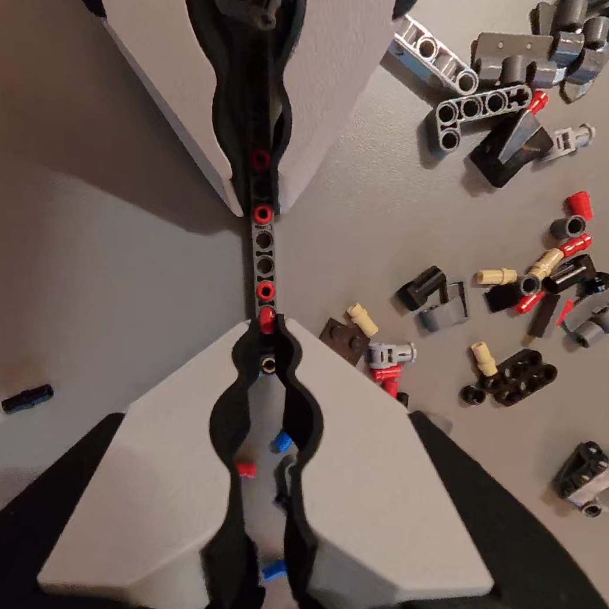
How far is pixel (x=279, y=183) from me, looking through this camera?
Around 13.9 cm.
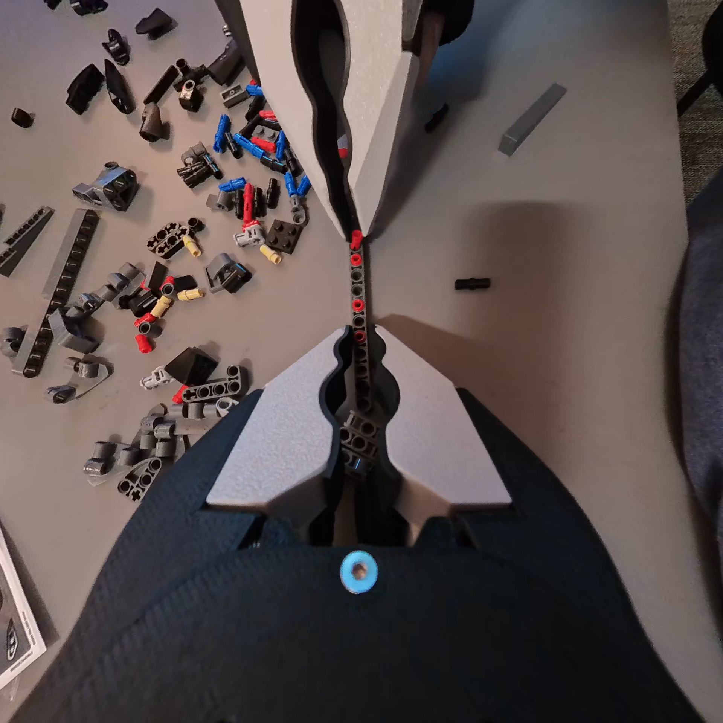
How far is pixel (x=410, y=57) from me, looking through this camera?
Around 9.8 cm.
